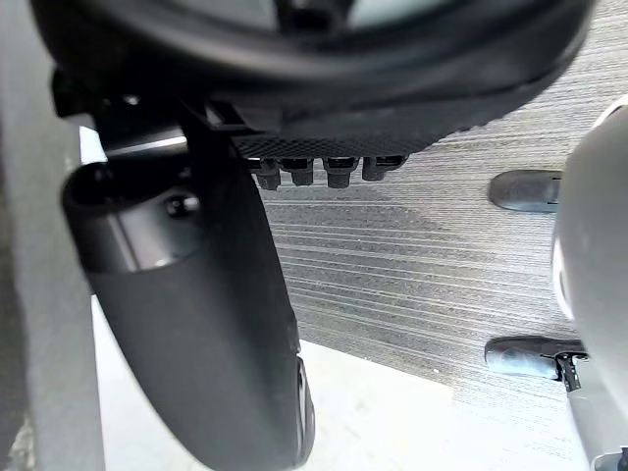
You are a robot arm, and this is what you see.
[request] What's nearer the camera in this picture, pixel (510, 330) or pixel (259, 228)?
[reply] pixel (259, 228)
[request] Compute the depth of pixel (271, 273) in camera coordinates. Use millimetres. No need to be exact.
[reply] 68 millimetres
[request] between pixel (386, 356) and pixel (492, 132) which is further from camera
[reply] pixel (386, 356)
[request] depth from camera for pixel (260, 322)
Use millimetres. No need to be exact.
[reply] 61 millimetres
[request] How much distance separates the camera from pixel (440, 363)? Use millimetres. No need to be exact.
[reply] 622 millimetres
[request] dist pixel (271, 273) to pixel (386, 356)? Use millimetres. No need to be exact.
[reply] 657 millimetres
